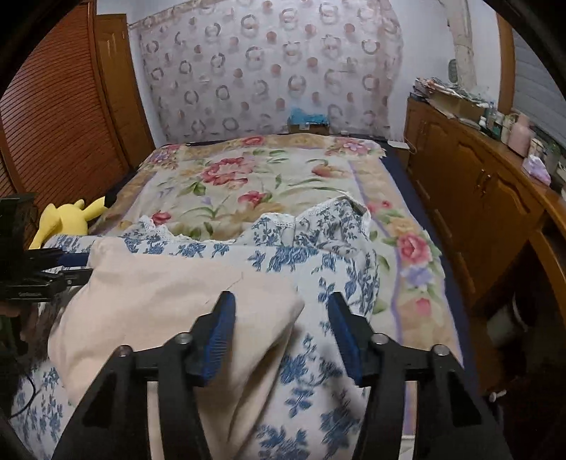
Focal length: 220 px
Q1. What's farther from the viewpoint: the spot at pixel x=416, y=363 or the spot at pixel x=444, y=155?
A1. The spot at pixel x=444, y=155

Q2. Which sits in front relative to the camera, the spot at pixel x=456, y=185 or the spot at pixel x=410, y=194?
A2. The spot at pixel x=410, y=194

Q3. Please identify which of the spot at pixel x=396, y=79 and the spot at pixel x=379, y=234 is nearest the camera.
A3. The spot at pixel x=379, y=234

Q4. What's the straight distance from the spot at pixel x=444, y=155 over to the spot at pixel x=416, y=363?
A4. 144.9 cm

Q5. Is the spot at pixel x=132, y=381 less than 13 cm away from where the picture was taken?
A5. Yes

